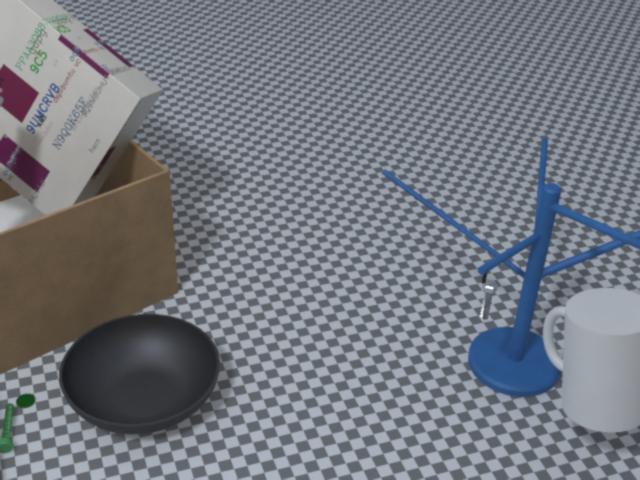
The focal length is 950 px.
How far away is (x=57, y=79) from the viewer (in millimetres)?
1001

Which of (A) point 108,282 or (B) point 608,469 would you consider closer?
(B) point 608,469

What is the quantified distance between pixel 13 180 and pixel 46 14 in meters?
0.187

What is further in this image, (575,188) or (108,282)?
(575,188)

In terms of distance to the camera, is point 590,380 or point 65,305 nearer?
point 590,380

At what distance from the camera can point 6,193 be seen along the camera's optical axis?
126.1 cm

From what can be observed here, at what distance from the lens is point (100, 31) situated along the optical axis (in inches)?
65.78

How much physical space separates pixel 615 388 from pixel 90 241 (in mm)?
538

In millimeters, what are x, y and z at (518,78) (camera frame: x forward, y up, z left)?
(1585, 269, -330)

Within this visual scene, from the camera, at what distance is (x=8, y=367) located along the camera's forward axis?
1003 millimetres

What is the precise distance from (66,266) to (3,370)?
0.131 meters

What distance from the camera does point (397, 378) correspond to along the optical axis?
1.017 metres

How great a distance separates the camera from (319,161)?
1.357 m

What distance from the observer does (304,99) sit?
59.09 inches

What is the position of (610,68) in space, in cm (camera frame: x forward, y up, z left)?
(162.7, 29.3, -49.6)

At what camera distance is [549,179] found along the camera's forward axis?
52.78 inches

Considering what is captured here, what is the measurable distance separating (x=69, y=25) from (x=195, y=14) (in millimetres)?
754
